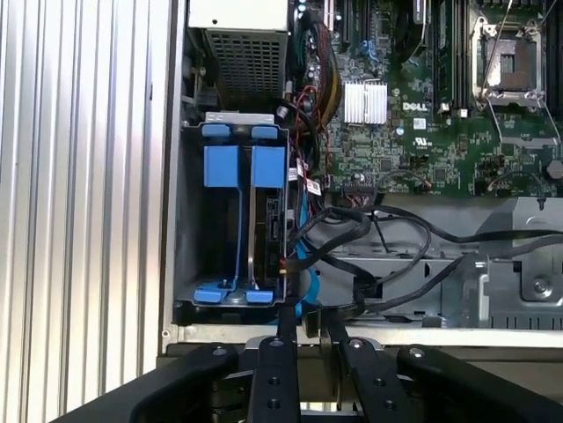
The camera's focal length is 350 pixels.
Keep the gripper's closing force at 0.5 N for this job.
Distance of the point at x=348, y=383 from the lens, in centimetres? 9.3 cm
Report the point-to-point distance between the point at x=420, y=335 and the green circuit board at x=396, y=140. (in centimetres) 22.1 cm
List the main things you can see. Open computer case, circuit board, heatsink, processor socket area, black cables, blue plastic parts, gripper
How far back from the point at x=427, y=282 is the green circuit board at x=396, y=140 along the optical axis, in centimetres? 9.5 cm
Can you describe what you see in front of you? I'm looking down into an open computer case with a green circuit board at the upper right and black cables running across the lower part. On the left of the case is a dark bay with bright blue plastic parts. Dark gripper parts show at the bottom edge, and a ribbed metal surface lies to the left.
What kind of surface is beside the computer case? It is a silver, ribbed metal surface.
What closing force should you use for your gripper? I should use a closing force of 0.5 N.
